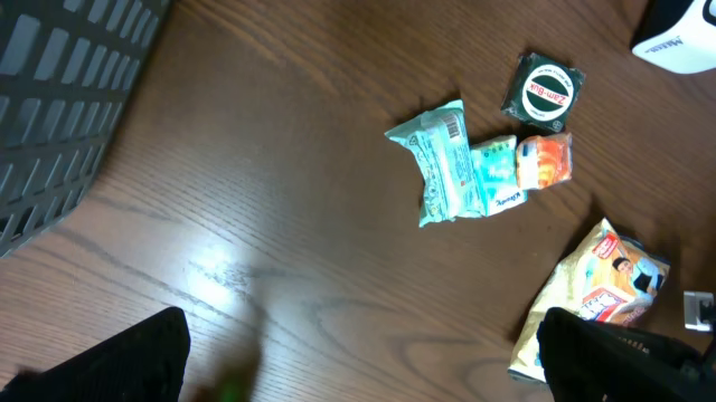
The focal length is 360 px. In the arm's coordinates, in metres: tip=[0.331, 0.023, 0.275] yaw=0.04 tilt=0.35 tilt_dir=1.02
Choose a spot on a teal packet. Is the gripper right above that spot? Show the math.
Teal packet: pixel (433, 134)
Going straight down, the gripper lands at: (304, 188)
Error right in the picture ≈ 0.120 m
Error up in the picture ≈ 0.055 m
Picture right, in the arm's axes = (cos(yaw), sin(yaw)) = (cos(0.04), sin(0.04)) = (0.999, 0.040)
Picture up, in the arm's axes = (-sin(yaw), cos(yaw)) = (-0.040, 0.999)
Move = error right × picture right + error up × picture up = 0.120 × (0.999, 0.040) + 0.055 × (-0.040, 0.999) = (0.118, 0.060) m
Target = tip + move = (0.331, 0.023) + (0.118, 0.060) = (0.449, 0.083) m
Length of the move = √(0.118² + 0.060²) = 0.132 m
Lined up (within 0.02 m)? 0.132 ≥ 0.02, so no
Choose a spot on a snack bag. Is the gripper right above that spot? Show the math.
Snack bag: pixel (543, 151)
Going straight down, the gripper lands at: (304, 188)
Error right in the picture ≈ 0.231 m
Error up in the picture ≈ 0.041 m
Picture right, in the arm's axes = (cos(yaw), sin(yaw)) = (cos(0.04), sin(0.04)) = (0.999, 0.040)
Picture up, in the arm's axes = (-sin(yaw), cos(yaw)) = (-0.040, 0.999)
Move = error right × picture right + error up × picture up = 0.231 × (0.999, 0.040) + 0.041 × (-0.040, 0.999) = (0.229, 0.050) m
Target = tip + move = (0.331, 0.023) + (0.229, 0.050) = (0.560, 0.073) m
Length of the move = √(0.229² + 0.050²) = 0.234 m
Lined up (within 0.02 m)? 0.234 ≥ 0.02, so no
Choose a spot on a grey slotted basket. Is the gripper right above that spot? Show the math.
Grey slotted basket: pixel (75, 42)
Going straight down, the gripper lands at: (304, 188)
Error right in the picture ≈ -0.131 m
Error up in the picture ≈ 0.101 m
Picture right, in the arm's axes = (cos(yaw), sin(yaw)) = (cos(0.04), sin(0.04)) = (0.999, 0.040)
Picture up, in the arm's axes = (-sin(yaw), cos(yaw)) = (-0.040, 0.999)
Move = error right × picture right + error up × picture up = -0.131 × (0.999, 0.040) + 0.101 × (-0.040, 0.999) = (-0.135, 0.096) m
Target = tip + move = (0.331, 0.023) + (-0.135, 0.096) = (0.196, 0.119) m
Length of the move = √((-0.135)² + 0.096²) = 0.166 m
Lined up (within 0.02 m)? 0.166 ≥ 0.02, so no
